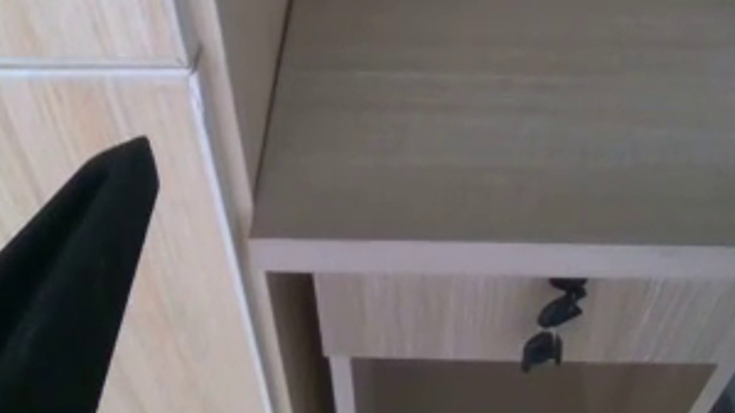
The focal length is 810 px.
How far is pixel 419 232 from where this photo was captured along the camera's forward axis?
1.416ft

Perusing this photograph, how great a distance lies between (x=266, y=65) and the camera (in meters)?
0.484

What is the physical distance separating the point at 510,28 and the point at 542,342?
210mm

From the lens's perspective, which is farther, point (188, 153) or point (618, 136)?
point (618, 136)

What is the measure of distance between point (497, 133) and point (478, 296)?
0.097 metres

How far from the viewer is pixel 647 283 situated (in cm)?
46.8

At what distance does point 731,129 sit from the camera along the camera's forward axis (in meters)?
0.478

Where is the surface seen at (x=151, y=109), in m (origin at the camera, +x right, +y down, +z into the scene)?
(-0.098, -0.043, 0.367)

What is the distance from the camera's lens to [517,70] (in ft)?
1.684

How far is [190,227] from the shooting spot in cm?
43.2

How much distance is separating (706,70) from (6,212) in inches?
16.76

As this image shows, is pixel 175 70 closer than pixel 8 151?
Yes

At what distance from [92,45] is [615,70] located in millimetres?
323

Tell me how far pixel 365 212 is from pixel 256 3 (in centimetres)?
12.8

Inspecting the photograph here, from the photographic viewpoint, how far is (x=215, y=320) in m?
0.502

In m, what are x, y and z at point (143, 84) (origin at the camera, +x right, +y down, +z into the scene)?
(-0.098, -0.053, 0.355)

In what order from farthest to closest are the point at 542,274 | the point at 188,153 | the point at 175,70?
the point at 542,274
the point at 188,153
the point at 175,70

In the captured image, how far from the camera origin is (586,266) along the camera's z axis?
435 millimetres

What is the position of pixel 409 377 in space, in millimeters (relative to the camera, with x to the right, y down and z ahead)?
(50, 212, 1001)

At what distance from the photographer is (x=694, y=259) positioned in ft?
1.402

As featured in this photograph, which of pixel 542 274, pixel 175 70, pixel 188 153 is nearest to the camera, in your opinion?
pixel 175 70

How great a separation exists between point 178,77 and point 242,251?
0.131 m
